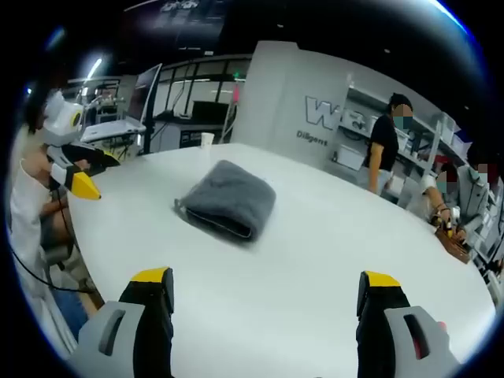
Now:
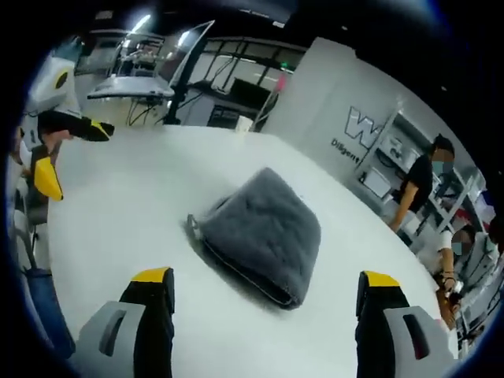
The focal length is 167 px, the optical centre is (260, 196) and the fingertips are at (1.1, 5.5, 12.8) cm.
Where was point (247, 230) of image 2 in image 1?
[213, 196]
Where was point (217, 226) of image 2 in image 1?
[194, 199]
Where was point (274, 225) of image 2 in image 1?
[231, 190]
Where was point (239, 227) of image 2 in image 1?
[208, 196]
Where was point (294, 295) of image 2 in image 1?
[251, 227]
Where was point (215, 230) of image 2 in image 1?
[192, 201]
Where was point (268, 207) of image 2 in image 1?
[225, 182]
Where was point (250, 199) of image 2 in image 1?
[212, 180]
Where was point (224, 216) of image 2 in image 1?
[197, 193]
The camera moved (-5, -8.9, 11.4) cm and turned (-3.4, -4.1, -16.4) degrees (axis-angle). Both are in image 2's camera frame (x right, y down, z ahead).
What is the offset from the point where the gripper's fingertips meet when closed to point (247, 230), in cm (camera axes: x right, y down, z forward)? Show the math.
Match in image 1: (213, 196)
Lens distortion: small
With the camera's turn undone = (213, 196) rotated by (3.4, 4.1, 16.4) degrees = (229, 175)
Disparity in y = 175 - 230 = -55 px
Pixels from centre = 175 - 196 = -21 px
Depth = (focal length * move down - pixels from centre * move ahead) / disparity = (167 * (-8.9) - (-21) * 11.4) / (-55) = (-1486.3 - (-239.4)) / (-55) = -1246.9 / (-55) = 22.7 cm
Right of the camera = (x - centre x) * depth / focal length = (247 - 260) * 22.7 / 167 = -1.8 cm
Down from the camera = (y - centre y) * depth / focal length = (230 - 196) * 22.7 / 167 = 4.6 cm
Offset = (right, down, depth) - fingertips = (-1.8, 4.6, 22.7) - (1.1, 5.5, 12.8) = (-2.9, -0.9, 9.9) cm
If I closed now, would that point be between the fingertips? no
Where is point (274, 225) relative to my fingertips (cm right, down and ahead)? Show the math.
Match in image 1: (231, 190)
Lens distortion: small
With the camera's turn undone = (231, 190) rotated by (3.4, 4.1, 16.4) degrees = (247, 174)
Disparity in y = 174 - 225 = -51 px
Pixels from centre = 174 - 196 = -22 px
Depth = (focal length * move down - pixels from centre * move ahead) / disparity = (167 * (-8.9) - (-22) * 11.4) / (-51) = (-1486.3 - (-250.8)) / (-51) = -1235.5 / (-51) = 24.2 cm
Right of the camera ~ 2.0 cm
Down from the camera ~ 4.4 cm
Offset = (right, down, depth) - fingertips = (2.0, 4.4, 24.2) - (1.1, 5.5, 12.8) = (0.9, -1.1, 11.4) cm
If I closed now, would that point be between the fingertips? no
